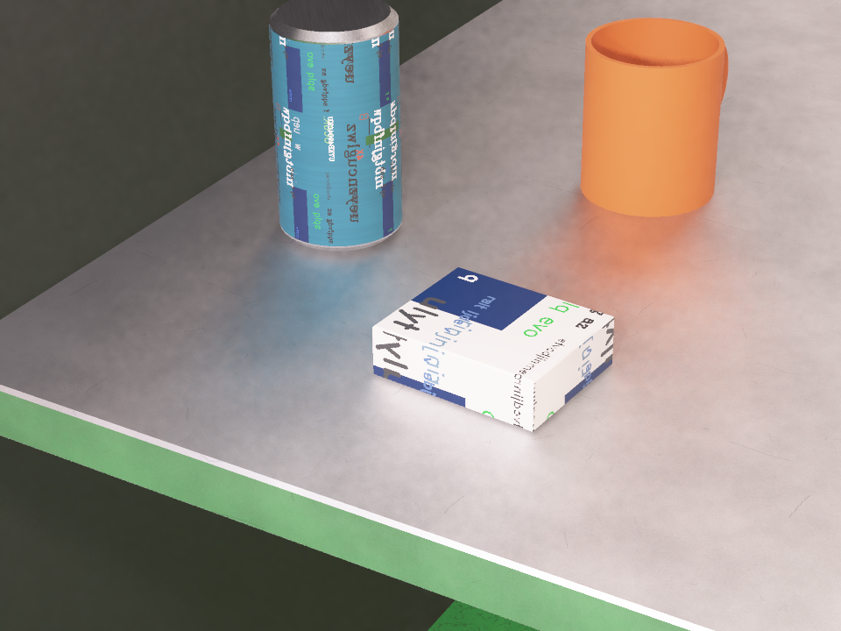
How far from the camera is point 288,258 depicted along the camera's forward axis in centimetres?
96.1

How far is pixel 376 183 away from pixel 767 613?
0.344 metres

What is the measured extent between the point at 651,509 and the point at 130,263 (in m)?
0.332

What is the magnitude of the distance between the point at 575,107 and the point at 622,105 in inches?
6.26

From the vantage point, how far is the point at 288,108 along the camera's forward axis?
933 millimetres

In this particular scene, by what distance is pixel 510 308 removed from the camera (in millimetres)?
858

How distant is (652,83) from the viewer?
960 millimetres

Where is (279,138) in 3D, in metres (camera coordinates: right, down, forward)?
(-0.073, -0.091, 0.951)

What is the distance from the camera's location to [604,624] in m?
0.720

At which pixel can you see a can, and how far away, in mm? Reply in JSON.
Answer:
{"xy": [337, 121], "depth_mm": 926}

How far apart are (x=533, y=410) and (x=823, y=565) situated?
0.147 m

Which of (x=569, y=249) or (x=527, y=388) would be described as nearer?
(x=527, y=388)

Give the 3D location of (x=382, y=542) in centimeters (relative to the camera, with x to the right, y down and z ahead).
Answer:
(-1.6, 9.4, 76.5)

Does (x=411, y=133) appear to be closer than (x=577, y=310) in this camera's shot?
No

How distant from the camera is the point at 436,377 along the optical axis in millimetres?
835

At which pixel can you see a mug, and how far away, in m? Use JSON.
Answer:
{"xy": [652, 116], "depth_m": 0.969}

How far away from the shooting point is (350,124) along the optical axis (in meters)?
0.928

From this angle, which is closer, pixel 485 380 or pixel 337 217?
pixel 485 380

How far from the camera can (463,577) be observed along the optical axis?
2.459 feet
